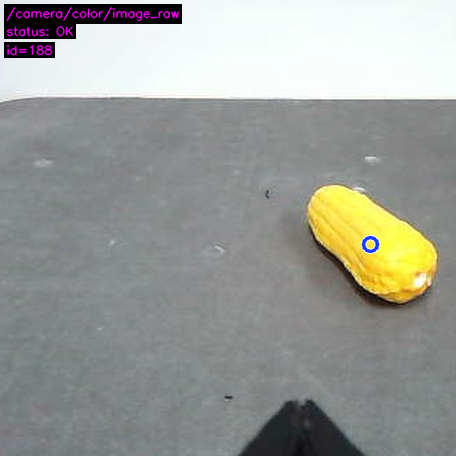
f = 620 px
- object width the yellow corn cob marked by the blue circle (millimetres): 48
